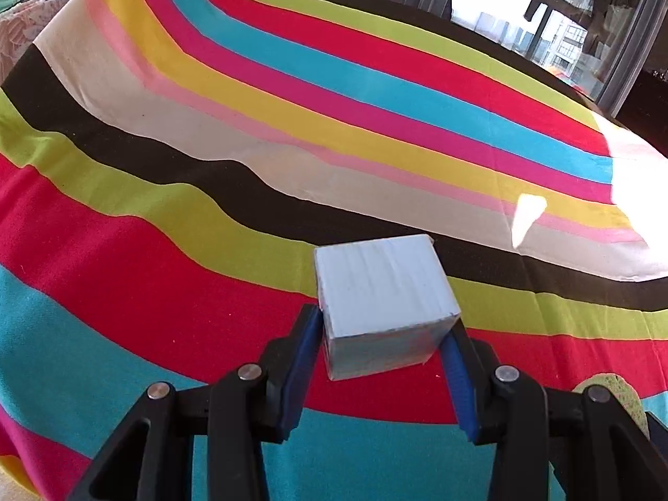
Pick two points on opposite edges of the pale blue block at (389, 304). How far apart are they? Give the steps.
Physical size ≈ 3.9 cm
Opposite edges: (323, 314), (454, 296)
Size in pixels = √((454 - 323)² + (314 - 296)²) = 132 px
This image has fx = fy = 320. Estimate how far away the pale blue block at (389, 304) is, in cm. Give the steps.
Distance = focal length · physical size / size in pixels = 320 · 3.9 / 132 = 9.5 cm
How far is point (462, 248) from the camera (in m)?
0.26
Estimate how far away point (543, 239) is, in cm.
30.6
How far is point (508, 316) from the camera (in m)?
0.21
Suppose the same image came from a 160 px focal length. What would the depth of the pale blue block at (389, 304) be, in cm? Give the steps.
Distance = focal length · physical size / size in pixels = 160 · 3.9 / 132 = 4.7 cm
